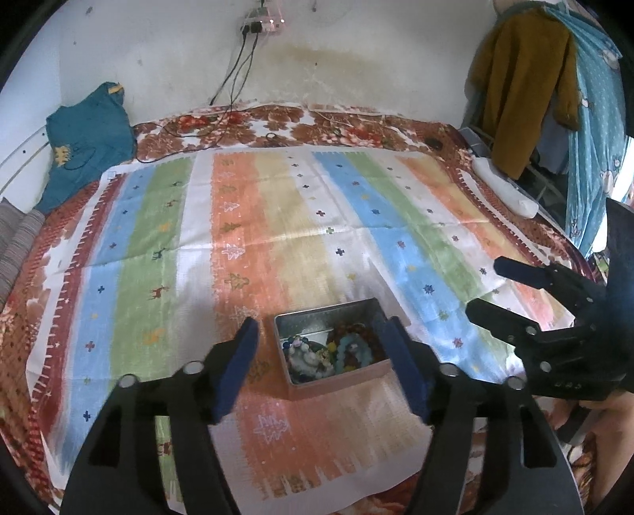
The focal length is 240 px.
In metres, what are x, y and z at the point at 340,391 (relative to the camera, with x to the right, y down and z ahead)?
(0.025, 0.168, 0.283)

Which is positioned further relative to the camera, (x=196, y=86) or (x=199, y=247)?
(x=196, y=86)

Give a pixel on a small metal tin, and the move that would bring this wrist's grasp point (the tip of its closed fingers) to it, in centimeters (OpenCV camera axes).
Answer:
(331,313), offset (1.4, 3.3, 18.2)

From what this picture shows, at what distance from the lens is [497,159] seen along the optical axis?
83.4 centimetres

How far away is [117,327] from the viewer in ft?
0.886

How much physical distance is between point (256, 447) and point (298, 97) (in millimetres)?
1145

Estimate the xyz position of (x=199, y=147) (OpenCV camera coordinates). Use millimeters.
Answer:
(-403, -380, 674)

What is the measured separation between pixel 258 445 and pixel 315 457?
0.067m

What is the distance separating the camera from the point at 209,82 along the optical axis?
713mm

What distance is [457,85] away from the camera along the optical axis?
917 millimetres

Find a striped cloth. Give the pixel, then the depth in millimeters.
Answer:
(277, 222), 485 millimeters

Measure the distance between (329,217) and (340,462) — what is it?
44.6 cm

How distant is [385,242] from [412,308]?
0.158 m

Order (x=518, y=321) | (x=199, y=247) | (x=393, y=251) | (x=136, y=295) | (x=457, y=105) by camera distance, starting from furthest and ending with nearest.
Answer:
(x=457, y=105), (x=393, y=251), (x=199, y=247), (x=136, y=295), (x=518, y=321)

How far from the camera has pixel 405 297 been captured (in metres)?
0.407

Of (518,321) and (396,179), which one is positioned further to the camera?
(396,179)

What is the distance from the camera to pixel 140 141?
63.2cm

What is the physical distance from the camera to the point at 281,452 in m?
0.211

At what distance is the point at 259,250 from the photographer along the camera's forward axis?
1.414ft
